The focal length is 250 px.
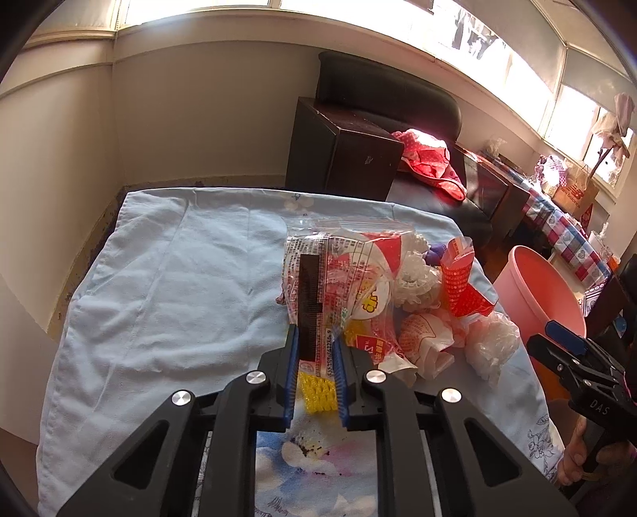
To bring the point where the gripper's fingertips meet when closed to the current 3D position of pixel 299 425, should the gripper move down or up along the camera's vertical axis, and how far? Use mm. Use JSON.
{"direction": "down", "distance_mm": 74}

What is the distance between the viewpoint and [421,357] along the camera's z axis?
0.165m

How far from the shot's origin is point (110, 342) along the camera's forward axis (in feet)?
0.490

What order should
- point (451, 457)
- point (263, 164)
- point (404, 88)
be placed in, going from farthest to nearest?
point (263, 164), point (404, 88), point (451, 457)

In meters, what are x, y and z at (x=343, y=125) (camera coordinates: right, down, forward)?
(0.068, -0.361, 0.535)

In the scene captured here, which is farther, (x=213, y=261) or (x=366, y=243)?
(x=213, y=261)

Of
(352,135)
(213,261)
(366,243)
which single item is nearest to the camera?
(366,243)

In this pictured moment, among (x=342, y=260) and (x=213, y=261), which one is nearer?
(x=342, y=260)

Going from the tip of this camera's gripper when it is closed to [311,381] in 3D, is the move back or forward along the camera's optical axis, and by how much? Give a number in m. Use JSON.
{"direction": "forward", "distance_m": 0.023}

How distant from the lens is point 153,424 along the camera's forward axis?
0.156 feet

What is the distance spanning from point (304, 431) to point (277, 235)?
0.210 meters

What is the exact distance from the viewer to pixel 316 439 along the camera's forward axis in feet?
0.468

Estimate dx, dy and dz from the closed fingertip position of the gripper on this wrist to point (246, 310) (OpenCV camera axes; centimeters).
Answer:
(-6.1, 0.1, 7.8)

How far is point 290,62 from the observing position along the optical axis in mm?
800

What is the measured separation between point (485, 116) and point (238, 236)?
6.098ft

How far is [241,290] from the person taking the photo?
222 millimetres

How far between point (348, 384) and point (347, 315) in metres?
0.042

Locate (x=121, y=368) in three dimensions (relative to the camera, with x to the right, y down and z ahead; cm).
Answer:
(-15.6, 7.9, 13.9)

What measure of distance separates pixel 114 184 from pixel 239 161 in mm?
706

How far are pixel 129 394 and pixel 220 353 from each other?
0.284 ft

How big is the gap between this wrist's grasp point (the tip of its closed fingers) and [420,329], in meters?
0.096

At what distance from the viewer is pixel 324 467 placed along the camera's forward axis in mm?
128

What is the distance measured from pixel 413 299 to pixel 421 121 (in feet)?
3.835

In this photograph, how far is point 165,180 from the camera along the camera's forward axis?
108.6cm

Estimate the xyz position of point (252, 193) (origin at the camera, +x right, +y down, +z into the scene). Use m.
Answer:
(-0.086, -0.103, 0.313)

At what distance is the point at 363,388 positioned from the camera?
73 millimetres

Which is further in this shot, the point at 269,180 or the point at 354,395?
the point at 269,180
